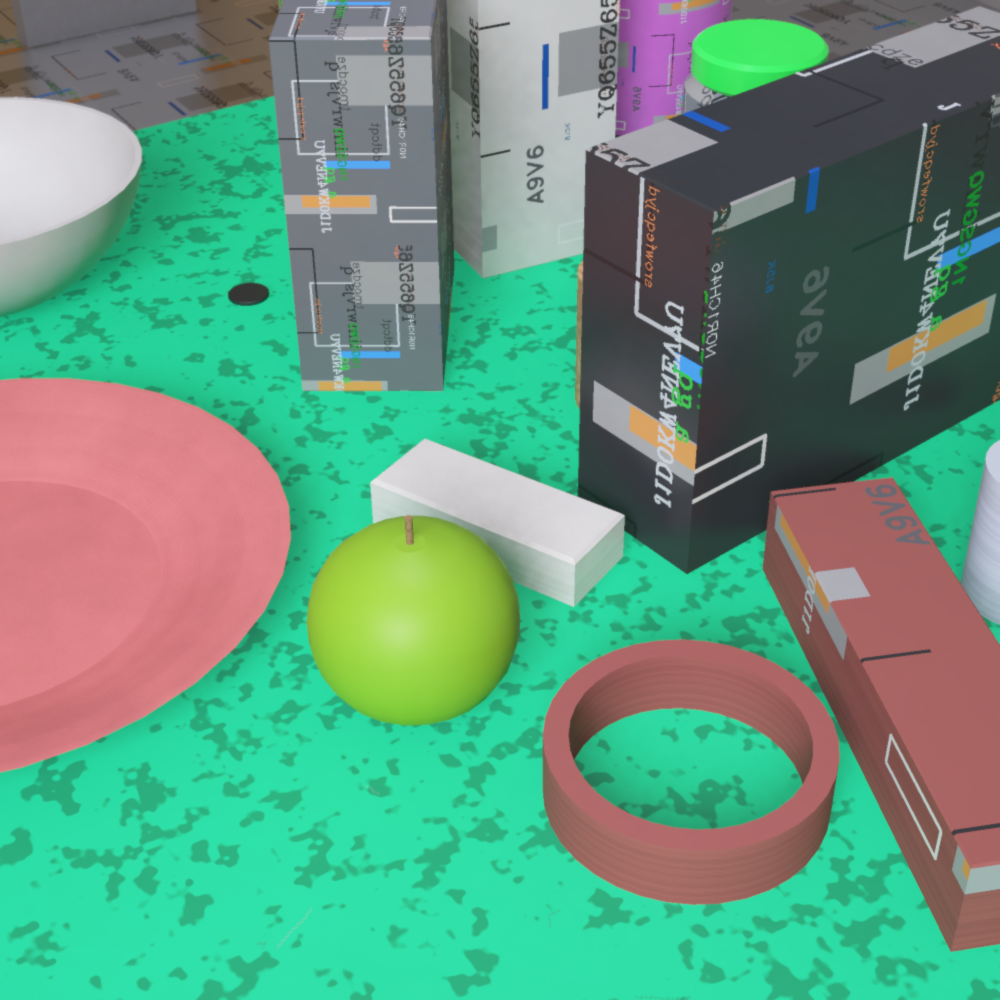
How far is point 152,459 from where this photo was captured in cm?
65.8

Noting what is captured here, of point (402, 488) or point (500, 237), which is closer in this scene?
point (402, 488)

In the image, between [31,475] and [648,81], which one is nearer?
[31,475]

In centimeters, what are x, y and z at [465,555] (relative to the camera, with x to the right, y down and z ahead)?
(-1.1, 1.8, 52.6)

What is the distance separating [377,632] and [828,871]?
15.6 cm

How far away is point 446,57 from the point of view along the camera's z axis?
728mm

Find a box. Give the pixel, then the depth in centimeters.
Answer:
[367,189], 66.0 centimeters

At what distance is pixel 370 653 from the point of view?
0.51 meters

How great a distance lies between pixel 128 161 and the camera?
2.614 feet

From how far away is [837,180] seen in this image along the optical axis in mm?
558

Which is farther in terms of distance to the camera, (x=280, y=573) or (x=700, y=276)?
(x=280, y=573)

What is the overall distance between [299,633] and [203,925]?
131mm

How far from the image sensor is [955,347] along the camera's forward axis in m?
0.66

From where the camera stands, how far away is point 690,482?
1.933ft

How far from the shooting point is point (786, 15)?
11.865 ft

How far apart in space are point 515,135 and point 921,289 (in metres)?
0.22

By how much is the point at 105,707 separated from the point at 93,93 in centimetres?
298.5

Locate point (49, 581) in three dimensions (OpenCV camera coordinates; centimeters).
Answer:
(-16.7, 3.0, 60.8)
